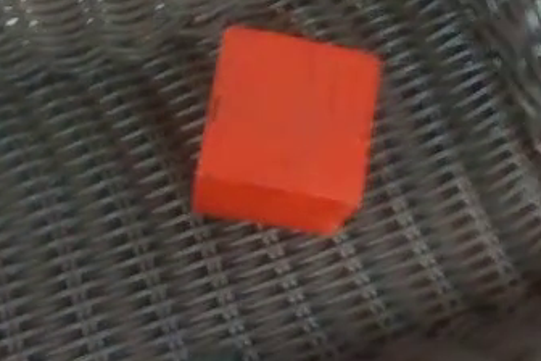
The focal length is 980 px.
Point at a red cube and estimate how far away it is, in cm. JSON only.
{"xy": [289, 128], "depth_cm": 29.2}
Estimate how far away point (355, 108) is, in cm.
29.6
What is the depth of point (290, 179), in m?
0.287
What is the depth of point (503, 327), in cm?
32.8
